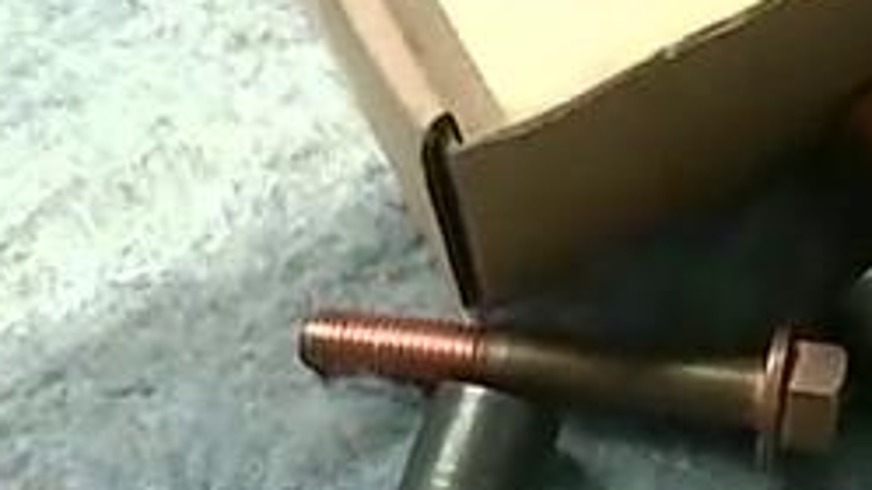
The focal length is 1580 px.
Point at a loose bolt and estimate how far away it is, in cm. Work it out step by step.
Position in the image: (572, 376)
Edges: (315, 373), (840, 394)
Size in pixels = sqrt((840 - 315)^2 + (394 - 373)^2) = 525 px
Actual size ≈ 7.3 cm
Distance = focal length * actual size / size in pixels = 1580 * 7.3 / 525 = 22.0 cm
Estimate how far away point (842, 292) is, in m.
0.217
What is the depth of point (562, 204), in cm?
20.8
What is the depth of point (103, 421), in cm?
24.0
